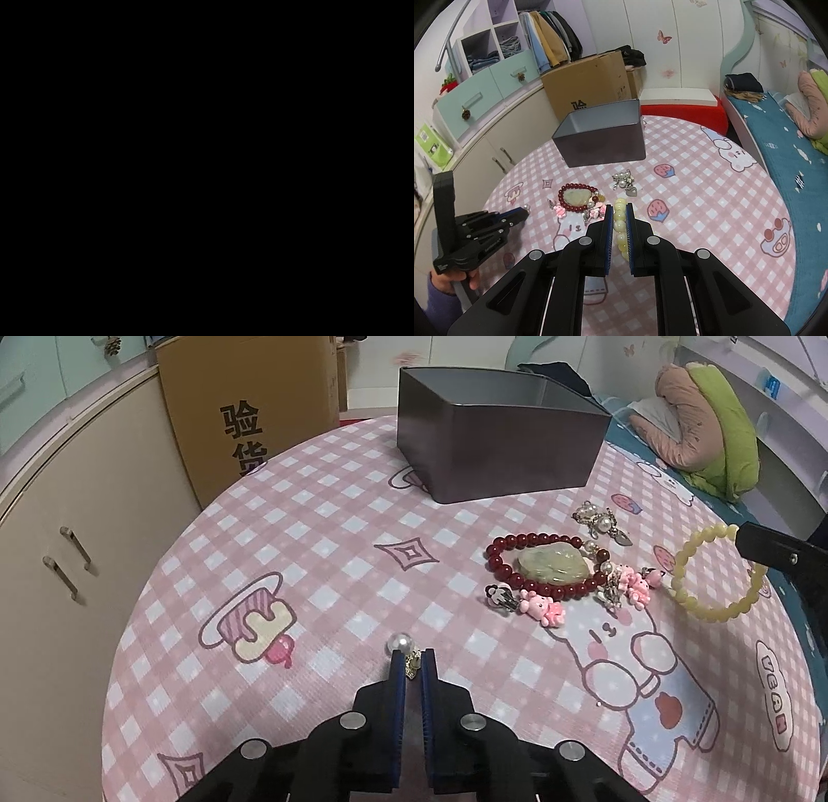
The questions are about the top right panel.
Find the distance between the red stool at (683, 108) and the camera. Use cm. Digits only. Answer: 107.9
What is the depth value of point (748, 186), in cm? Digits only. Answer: 17.5
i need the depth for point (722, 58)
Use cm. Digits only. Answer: 90.7
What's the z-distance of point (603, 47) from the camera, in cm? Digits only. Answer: 114.6
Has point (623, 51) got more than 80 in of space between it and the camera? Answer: nope
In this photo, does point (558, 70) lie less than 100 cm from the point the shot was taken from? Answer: yep
